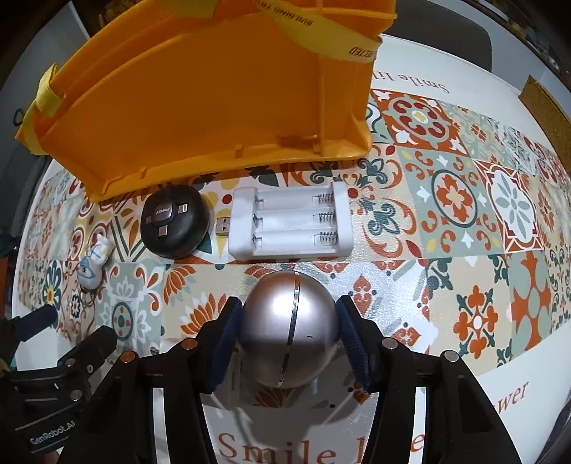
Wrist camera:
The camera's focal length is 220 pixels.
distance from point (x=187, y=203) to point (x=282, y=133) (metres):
0.081
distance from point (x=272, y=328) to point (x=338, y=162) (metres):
0.130
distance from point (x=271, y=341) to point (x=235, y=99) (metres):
0.133
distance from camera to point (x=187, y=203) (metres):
0.131
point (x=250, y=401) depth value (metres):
0.111
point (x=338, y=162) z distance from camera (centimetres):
16.0
